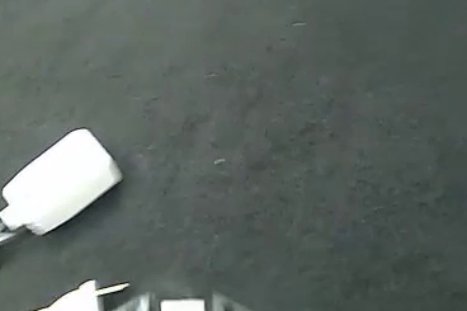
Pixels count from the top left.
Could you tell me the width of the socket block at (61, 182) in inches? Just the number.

1.5

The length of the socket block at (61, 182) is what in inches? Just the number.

2.5

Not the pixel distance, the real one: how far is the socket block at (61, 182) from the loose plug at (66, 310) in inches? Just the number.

2.6

